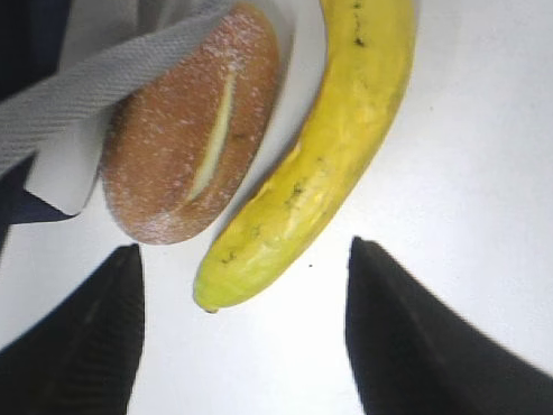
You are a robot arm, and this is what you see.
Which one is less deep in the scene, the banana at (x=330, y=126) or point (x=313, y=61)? The banana at (x=330, y=126).
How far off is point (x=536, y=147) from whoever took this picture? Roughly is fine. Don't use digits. Eleven inches.
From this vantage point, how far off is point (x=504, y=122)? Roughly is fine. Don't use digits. Eleven inches.
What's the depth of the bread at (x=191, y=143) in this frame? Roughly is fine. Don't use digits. Ten inches.
